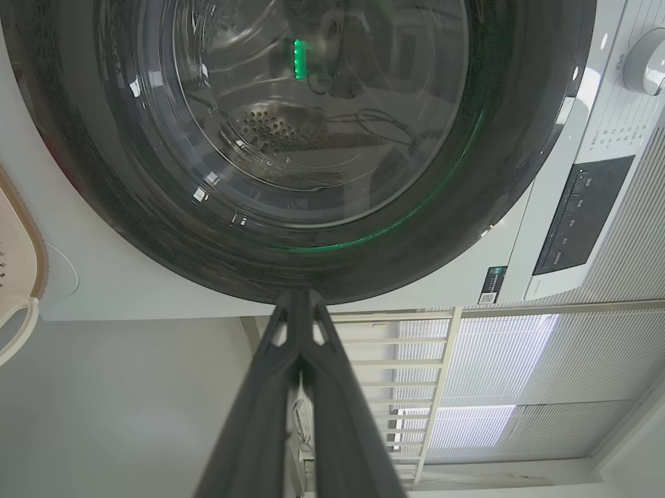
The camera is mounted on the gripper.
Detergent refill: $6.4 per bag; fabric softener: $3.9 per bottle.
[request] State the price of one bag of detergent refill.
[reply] One bag of detergent refill costs $6.4.
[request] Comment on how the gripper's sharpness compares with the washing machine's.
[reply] The gripper looks blurry, while the washing machine is sharper.
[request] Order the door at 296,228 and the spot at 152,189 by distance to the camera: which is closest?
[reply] the spot at 152,189
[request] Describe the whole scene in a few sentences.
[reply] A white front-loading washing machine with a big round dark-rimmed glass door fills the upper part of the view, which appears turned on its side. A control panel with a knob is on the right, and part of a pale plastic item with holes shows at the left edge. Below are a cream-white barred rack, ribbed translucent panels and a dark gripper reaching up from the bottom edge.
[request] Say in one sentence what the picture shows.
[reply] It shows a sideways close view of a white front-loading washing machine with its round glass door shut and a dark gripper in front of it.
